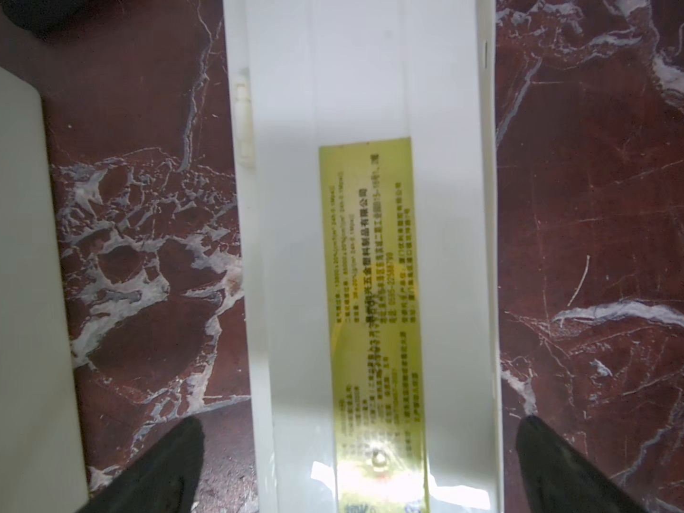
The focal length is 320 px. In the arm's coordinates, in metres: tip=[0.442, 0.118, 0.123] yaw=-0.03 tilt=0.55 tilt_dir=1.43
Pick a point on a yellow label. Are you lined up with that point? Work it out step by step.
Yellow label: pixel (367, 174)
Where the gripper would land: (358, 415)
Offset right in the image ~ 0.002 m
Offset up in the image ~ 0.075 m
Image right, in the arm's axes = (cos(yaw), sin(yaw)) = (cos(-0.03), sin(-0.03)) = (1.000, -0.030)
Image up, in the arm's axes = (-sin(yaw), cos(yaw)) = (0.030, 1.000)
Move = offset right * image right + offset up * image up = 0.002 * (1.000, -0.030) + 0.075 * (0.030, 1.000) = (0.004, 0.075) m
New position = tip + move = (0.442, 0.118) + (0.004, 0.075) = (0.446, 0.193) m
Length of the move = sqrt(0.004**2 + 0.075**2) = 0.075 m
Lined up (within 0.02 m)? 0.075 >= 0.02, so no
